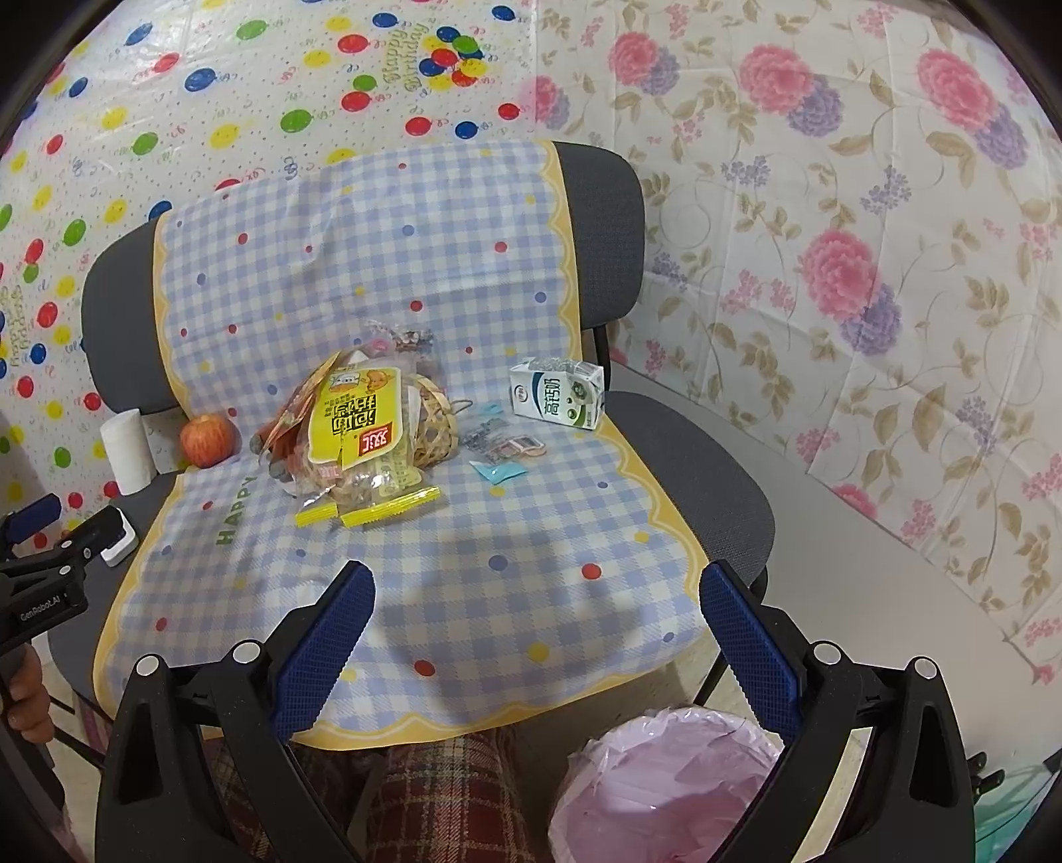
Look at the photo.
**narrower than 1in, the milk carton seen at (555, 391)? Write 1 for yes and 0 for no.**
0

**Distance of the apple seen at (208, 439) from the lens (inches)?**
That's 16in.

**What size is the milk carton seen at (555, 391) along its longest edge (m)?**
around 0.11m

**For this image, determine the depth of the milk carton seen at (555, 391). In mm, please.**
Maybe 478mm.

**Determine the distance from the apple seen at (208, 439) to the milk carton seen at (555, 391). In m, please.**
Looks like 0.45m.

